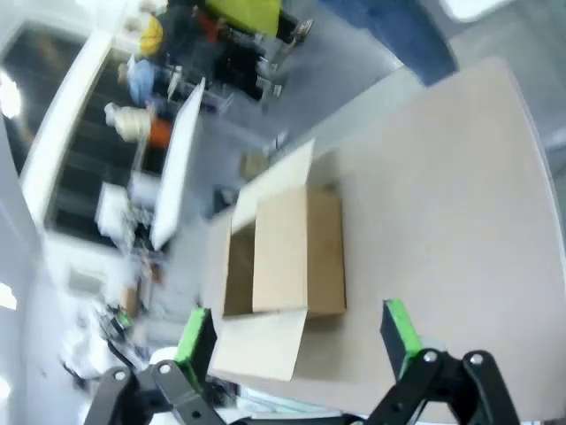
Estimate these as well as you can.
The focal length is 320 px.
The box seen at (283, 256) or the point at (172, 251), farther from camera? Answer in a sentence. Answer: Between the box seen at (283, 256) and the point at (172, 251), the greater distance from the camera belongs to the point at (172, 251).
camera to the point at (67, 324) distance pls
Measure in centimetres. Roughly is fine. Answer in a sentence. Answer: The z-distance from the camera to the point at (67, 324) is 359 cm.
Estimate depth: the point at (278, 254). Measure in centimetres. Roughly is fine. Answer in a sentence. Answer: In camera coordinates, the point at (278, 254) has a depth of 66 cm.
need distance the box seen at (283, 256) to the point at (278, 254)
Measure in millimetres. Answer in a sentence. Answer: Taking depth into account, the box seen at (283, 256) and the point at (278, 254) are 21 mm apart.
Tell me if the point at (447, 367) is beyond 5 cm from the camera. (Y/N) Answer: Y
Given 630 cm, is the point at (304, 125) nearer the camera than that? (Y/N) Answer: Y
